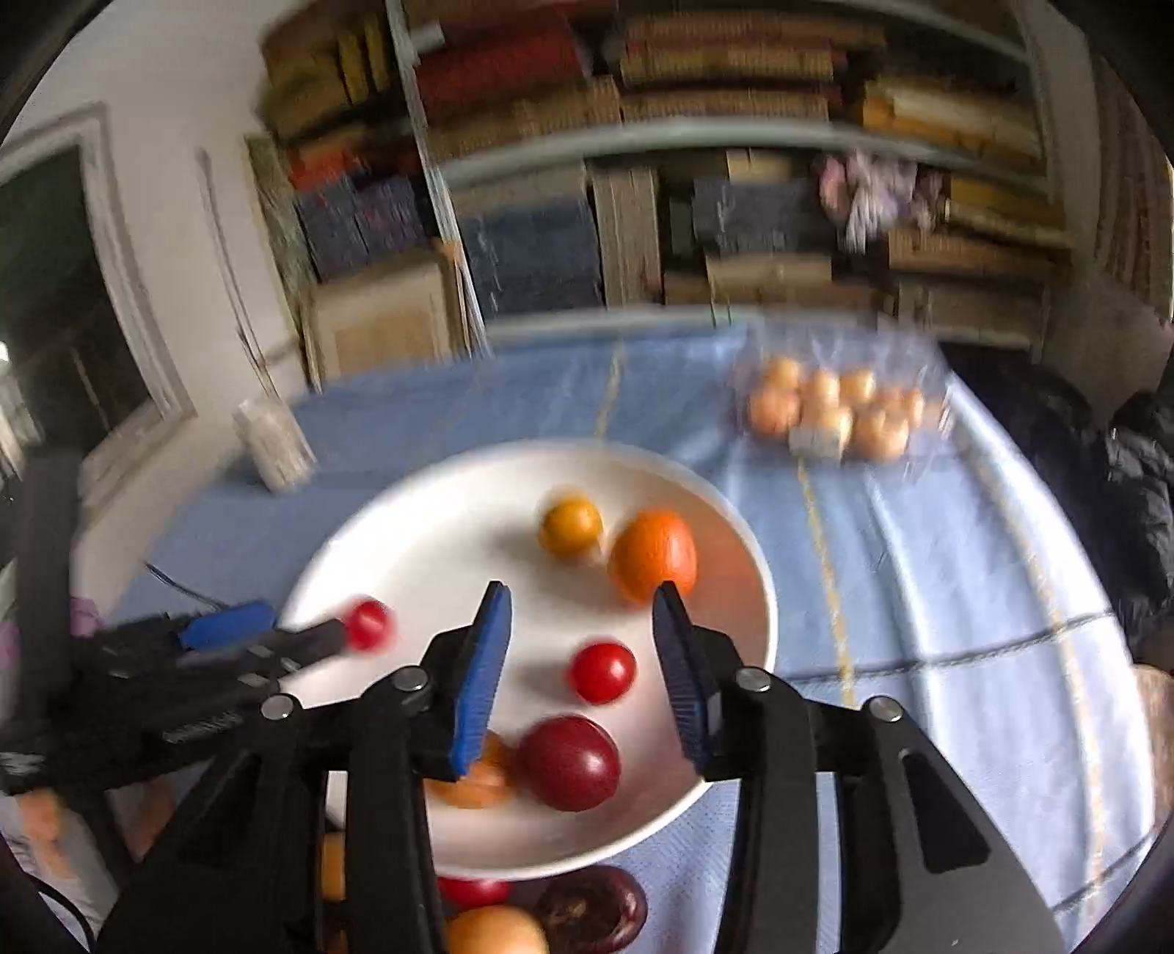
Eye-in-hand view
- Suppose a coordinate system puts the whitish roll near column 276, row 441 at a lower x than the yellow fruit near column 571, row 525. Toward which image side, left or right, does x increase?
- right
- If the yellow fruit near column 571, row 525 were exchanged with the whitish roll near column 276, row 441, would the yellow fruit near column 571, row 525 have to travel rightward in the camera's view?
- no
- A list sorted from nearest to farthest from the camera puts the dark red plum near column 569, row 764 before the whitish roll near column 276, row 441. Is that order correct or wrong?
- correct
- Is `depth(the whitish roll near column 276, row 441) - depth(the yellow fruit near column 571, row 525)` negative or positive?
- positive
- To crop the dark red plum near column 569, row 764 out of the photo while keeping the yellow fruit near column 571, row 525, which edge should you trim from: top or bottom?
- bottom
